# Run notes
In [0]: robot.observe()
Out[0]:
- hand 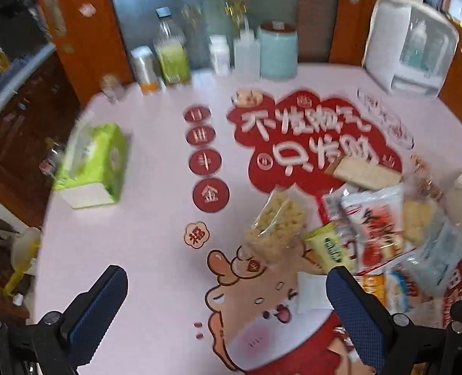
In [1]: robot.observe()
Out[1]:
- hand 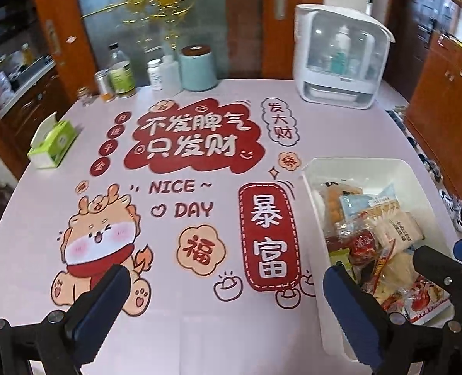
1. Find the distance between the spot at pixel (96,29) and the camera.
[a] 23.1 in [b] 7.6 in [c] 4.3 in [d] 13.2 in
a
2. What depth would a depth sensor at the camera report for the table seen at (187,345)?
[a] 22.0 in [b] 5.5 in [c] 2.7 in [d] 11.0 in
d
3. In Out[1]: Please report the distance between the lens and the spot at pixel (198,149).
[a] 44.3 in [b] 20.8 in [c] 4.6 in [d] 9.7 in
b
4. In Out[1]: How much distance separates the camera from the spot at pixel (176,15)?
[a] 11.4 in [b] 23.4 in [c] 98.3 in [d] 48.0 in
b
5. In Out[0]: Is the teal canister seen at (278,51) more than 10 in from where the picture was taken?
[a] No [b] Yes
b
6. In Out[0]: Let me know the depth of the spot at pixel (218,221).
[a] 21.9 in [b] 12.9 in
b
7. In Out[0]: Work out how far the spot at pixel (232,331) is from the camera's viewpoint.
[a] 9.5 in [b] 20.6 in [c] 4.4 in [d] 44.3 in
a
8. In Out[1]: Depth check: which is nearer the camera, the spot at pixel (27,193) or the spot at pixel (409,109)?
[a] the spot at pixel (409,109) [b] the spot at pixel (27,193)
b
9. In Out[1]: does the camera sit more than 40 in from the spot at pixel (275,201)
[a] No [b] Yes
a
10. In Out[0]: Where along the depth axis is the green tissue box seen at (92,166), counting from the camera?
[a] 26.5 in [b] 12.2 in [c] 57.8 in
b
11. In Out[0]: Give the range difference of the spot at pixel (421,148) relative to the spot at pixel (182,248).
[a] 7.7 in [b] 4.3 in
b
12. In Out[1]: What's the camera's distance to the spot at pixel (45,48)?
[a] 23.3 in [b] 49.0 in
b
